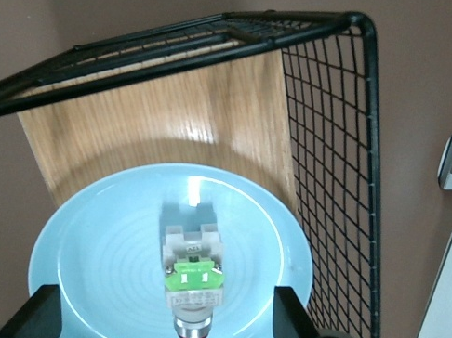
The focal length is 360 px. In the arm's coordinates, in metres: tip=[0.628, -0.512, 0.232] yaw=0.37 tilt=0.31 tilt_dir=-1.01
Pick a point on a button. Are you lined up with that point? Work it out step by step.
Button: pixel (192, 274)
Where the gripper would land: (166, 230)
Offset right in the picture ~ 0.015 m
Offset up in the picture ~ -0.021 m
Picture right, in the arm's axes = (cos(yaw), sin(yaw)) = (cos(0.37), sin(0.37)) = (0.932, 0.362)
Picture up, in the arm's axes = (-sin(yaw), cos(yaw)) = (-0.362, 0.932)
Move = offset right * picture right + offset up * picture up = 0.015 * (0.932, 0.362) + (-0.021) * (-0.362, 0.932) = (0.022, -0.014) m
New position = tip + move = (0.628, -0.512) + (0.022, -0.014) = (0.650, -0.526) m
Length of the move = sqrt(0.022**2 + (-0.014)**2) = 0.026 m
Lined up (within 0.02 m)? 0.026 >= 0.02, so no
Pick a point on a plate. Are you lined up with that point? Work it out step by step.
Plate: pixel (95, 268)
Where the gripper would land: (166, 230)
Offset right in the picture ~ -0.050 m
Offset up in the picture ~ -0.035 m
Picture right, in the arm's axes = (cos(yaw), sin(yaw)) = (cos(0.37), sin(0.37)) = (0.932, 0.362)
Picture up, in the arm's axes = (-sin(yaw), cos(yaw)) = (-0.362, 0.932)
Move = offset right * picture right + offset up * picture up = -0.050 * (0.932, 0.362) + (-0.035) * (-0.362, 0.932) = (-0.034, -0.051) m
New position = tip + move = (0.628, -0.512) + (-0.034, -0.051) = (0.594, -0.563) m
Length of the move = sqrt((-0.034)**2 + (-0.051)**2) = 0.061 m
Lined up (within 0.02 m)? 0.061 >= 0.02, so no
